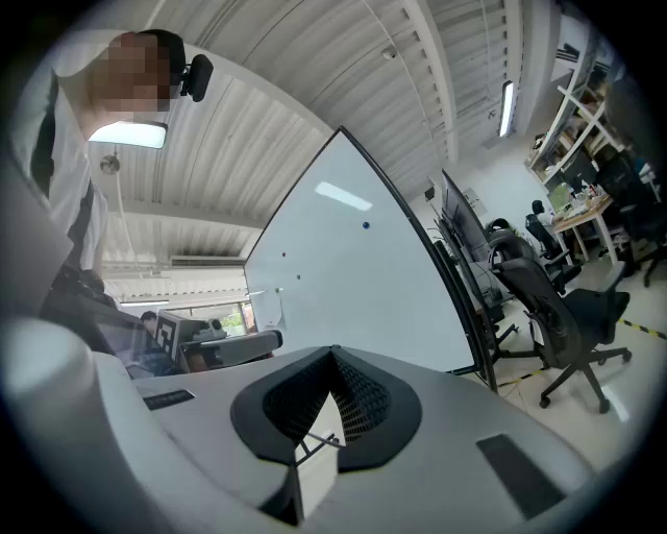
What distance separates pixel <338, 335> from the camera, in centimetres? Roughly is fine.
Around 60 centimetres

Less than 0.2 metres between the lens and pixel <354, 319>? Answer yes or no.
No

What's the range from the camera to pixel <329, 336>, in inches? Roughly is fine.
Around 25 inches

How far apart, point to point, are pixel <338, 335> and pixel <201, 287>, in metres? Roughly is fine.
Around 5.08 metres

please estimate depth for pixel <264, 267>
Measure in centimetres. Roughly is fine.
Around 104 centimetres

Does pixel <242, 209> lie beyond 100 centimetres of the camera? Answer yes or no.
Yes

